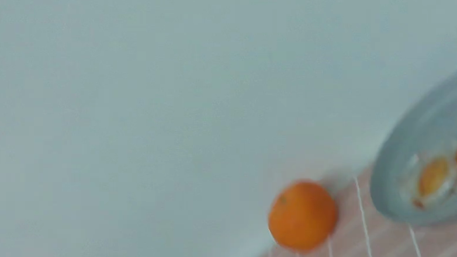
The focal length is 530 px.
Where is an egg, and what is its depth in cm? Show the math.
Location: (429, 179)
Edge pixels: (415, 206), (447, 142)
Span in the image = sqrt((447 - 415)^2 + (206 - 142)^2) = 72 px
Real span: about 7.0 cm
Distance = focal length * real span / span in the image = 530 * 7.0 / 72 = 51.5 cm
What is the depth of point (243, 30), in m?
0.546
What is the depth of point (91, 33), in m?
0.539
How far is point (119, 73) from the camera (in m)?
0.563
